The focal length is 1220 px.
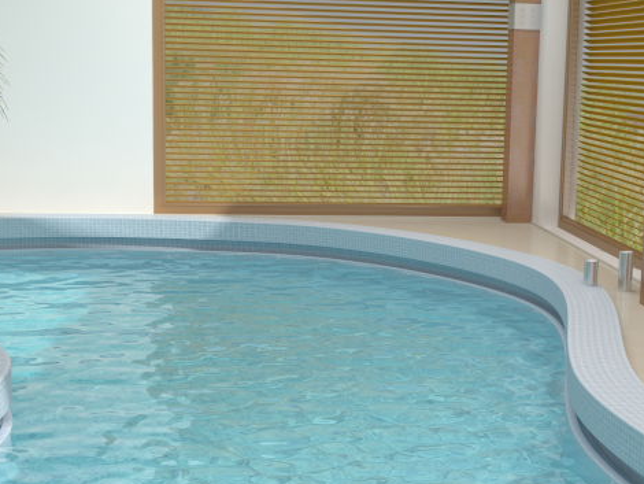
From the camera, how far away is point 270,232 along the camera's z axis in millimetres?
12919

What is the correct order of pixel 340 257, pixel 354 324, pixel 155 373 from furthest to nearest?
pixel 340 257 → pixel 354 324 → pixel 155 373

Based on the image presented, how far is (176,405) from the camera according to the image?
733cm

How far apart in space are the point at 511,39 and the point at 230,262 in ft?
13.6

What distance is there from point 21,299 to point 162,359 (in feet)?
8.15

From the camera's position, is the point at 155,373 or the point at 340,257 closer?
the point at 155,373

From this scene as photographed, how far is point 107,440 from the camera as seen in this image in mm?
6646

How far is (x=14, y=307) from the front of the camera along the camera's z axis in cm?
1009

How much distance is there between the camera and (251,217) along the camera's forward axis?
13967mm

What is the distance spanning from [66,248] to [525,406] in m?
7.04

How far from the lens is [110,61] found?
1361 centimetres

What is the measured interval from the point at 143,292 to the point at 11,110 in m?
3.85

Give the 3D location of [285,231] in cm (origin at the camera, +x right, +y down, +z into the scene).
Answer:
(-37, -11, 1287)

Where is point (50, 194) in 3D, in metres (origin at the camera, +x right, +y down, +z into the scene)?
(-2.99, -0.53, 13.79)

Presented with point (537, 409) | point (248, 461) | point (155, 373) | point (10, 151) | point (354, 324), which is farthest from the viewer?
point (10, 151)

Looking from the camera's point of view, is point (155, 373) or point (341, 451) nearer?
point (341, 451)

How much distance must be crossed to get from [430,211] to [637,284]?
449cm

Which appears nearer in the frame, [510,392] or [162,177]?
[510,392]

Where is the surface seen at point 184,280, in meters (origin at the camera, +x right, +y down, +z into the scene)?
(-1.27, 0.36, 11.41)

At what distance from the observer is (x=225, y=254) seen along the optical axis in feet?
42.5

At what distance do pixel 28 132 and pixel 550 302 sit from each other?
657 centimetres

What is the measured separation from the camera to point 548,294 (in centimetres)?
989

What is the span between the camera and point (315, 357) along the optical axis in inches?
336
